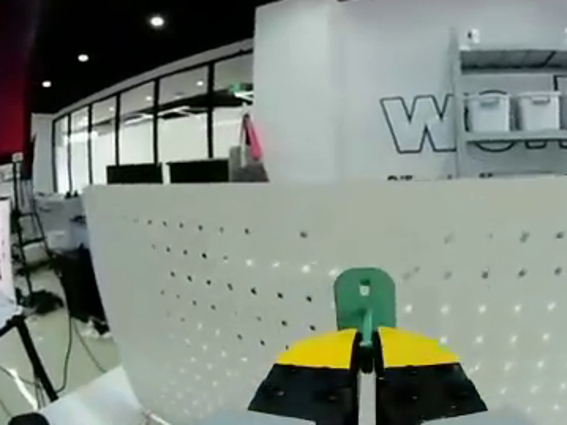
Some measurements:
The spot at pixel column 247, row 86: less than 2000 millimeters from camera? no
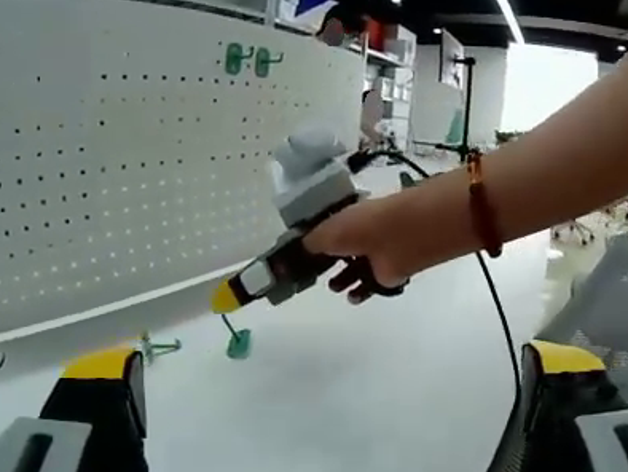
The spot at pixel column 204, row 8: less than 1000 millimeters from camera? no
